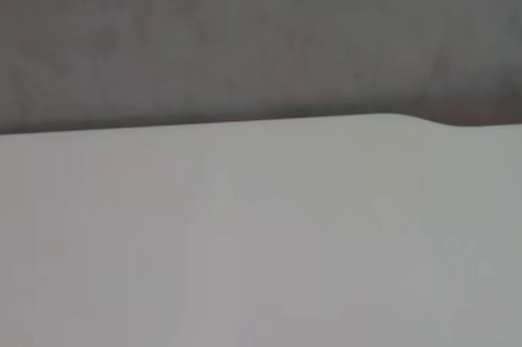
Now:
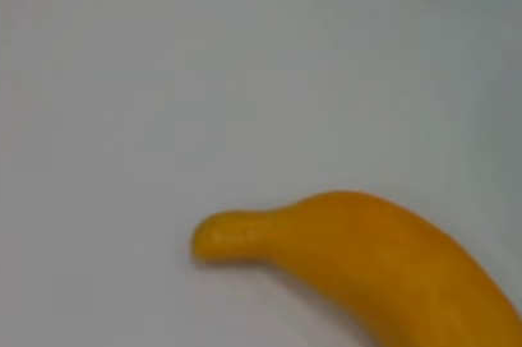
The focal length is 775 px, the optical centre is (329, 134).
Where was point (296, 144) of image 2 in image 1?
out of view
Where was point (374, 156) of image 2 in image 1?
out of view
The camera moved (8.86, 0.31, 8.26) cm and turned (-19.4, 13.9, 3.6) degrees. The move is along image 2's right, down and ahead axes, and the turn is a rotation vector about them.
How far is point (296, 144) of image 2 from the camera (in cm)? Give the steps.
Same point in image 1: out of view, so can't triangulate
Depth: about 28.6 cm
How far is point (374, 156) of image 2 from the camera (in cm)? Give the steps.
Same point in image 1: out of view, so can't triangulate
Depth: about 28.5 cm
